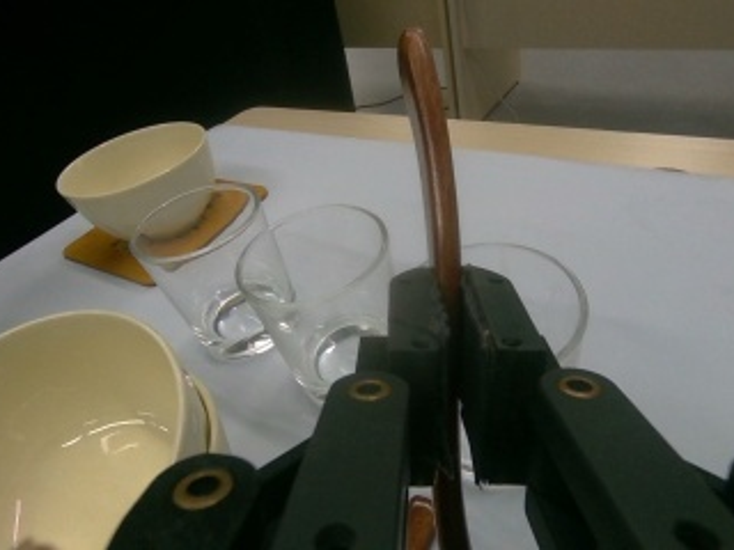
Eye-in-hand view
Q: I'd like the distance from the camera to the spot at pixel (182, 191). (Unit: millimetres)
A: 396 mm
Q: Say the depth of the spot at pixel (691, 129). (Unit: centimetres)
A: 163.3 cm
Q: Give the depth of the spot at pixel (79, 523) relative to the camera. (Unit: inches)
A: 8.1 in
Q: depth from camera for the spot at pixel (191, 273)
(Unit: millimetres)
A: 262 mm
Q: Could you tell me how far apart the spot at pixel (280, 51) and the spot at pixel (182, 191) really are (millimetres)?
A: 1146 mm
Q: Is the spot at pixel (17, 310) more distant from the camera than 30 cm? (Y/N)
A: Y
